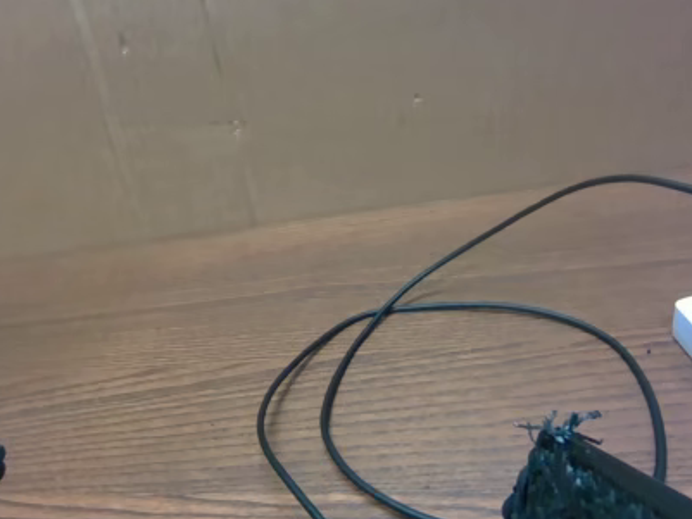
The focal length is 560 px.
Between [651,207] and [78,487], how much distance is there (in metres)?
0.512

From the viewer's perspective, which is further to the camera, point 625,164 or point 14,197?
point 14,197

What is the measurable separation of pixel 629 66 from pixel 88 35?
534 mm

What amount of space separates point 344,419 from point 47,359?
281 millimetres

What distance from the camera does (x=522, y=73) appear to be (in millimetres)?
564

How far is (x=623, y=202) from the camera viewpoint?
1.812 ft

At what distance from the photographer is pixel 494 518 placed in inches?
11.21

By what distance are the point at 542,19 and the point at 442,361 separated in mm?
346

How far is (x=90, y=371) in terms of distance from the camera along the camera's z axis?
0.436m

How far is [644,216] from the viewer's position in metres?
0.523

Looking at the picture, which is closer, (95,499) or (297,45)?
(95,499)

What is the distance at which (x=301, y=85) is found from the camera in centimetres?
57.6

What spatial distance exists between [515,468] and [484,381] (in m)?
0.068

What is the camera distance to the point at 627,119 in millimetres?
582

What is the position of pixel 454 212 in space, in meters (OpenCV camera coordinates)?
(0.107, -0.048, 0.592)

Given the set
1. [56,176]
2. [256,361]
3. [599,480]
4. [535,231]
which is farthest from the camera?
[56,176]

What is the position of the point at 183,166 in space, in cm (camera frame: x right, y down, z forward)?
(-18.6, -10.7, 62.0)

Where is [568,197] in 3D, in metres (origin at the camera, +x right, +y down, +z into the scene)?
(0.211, -0.060, 0.578)

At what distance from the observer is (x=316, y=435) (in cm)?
34.5

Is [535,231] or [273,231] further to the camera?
[273,231]

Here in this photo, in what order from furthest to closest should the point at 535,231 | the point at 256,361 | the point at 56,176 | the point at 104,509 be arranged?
the point at 56,176
the point at 535,231
the point at 256,361
the point at 104,509

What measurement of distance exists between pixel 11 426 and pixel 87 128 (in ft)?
1.160

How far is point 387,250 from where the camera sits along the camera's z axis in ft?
1.782
